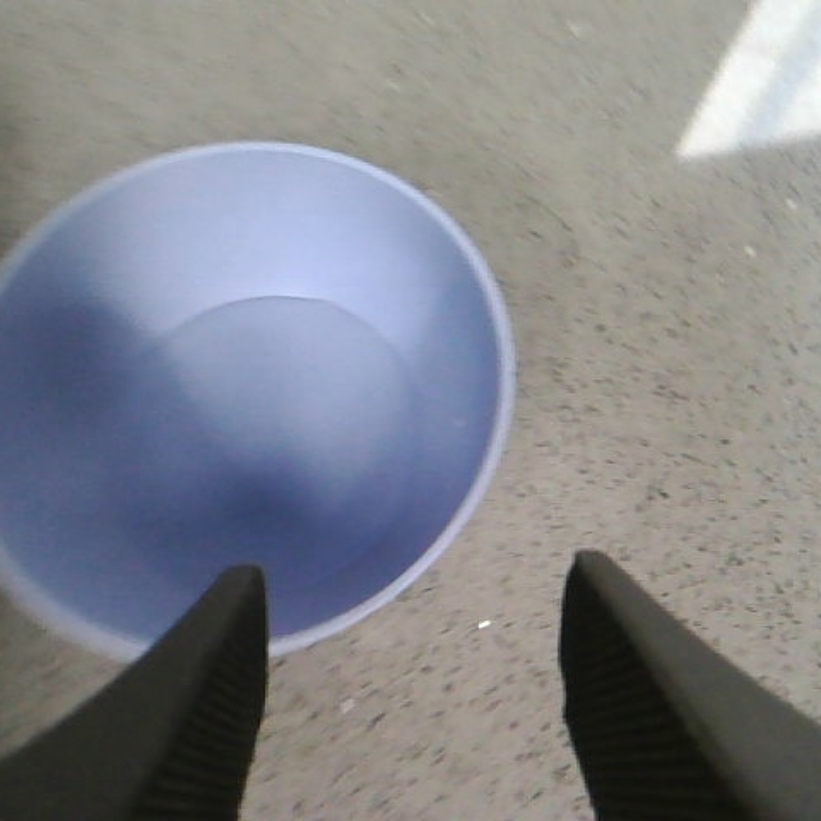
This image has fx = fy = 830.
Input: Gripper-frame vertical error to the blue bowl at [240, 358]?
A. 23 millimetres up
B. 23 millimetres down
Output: B
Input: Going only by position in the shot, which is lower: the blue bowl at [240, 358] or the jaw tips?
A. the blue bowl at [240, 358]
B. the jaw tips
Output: B
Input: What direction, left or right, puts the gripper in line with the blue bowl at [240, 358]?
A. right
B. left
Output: B
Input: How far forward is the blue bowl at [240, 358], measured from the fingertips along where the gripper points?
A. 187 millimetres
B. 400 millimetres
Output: A
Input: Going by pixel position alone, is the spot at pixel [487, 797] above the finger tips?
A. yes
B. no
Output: B
